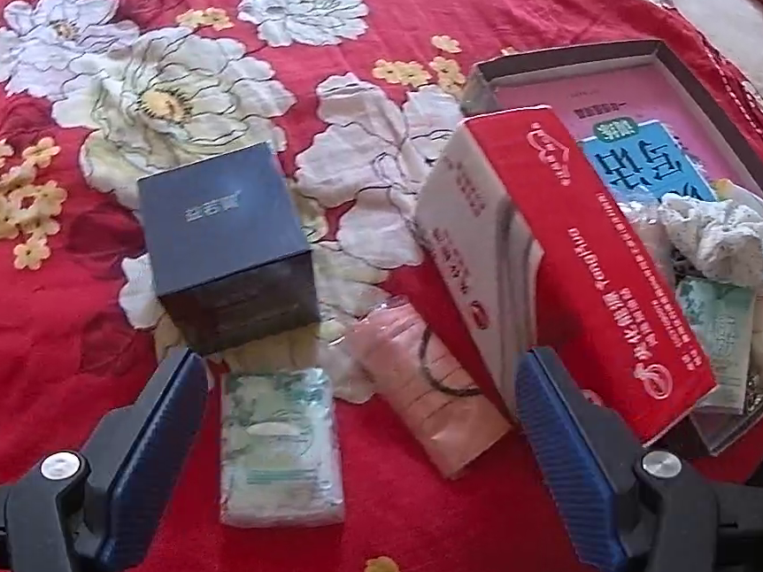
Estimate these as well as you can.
Should the camera pan right to bring the dark box seen at (230, 250) to the centre of the shot? No
With x growing to the right, is centre_x minus the dark box seen at (230, 250)'s x less than zero? No
In a per-half count of items, which half's total, left or right, does the white scrunchie not add to? Left
